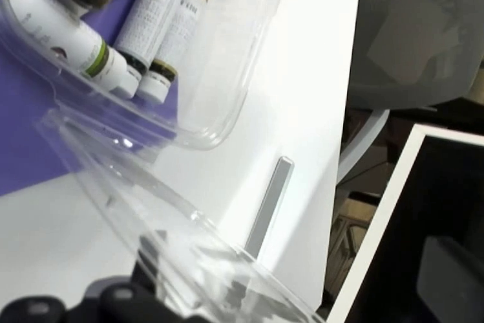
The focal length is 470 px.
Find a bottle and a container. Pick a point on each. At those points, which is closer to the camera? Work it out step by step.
Bottle: pixel (59, 31), depth: about 22.4 cm
Container: pixel (192, 122), depth: about 37.0 cm
Comparison: 22.4 < 37.0
Closer to the camera: bottle
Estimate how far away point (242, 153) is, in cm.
44.9
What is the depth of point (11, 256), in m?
0.270
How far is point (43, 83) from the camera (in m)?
0.255
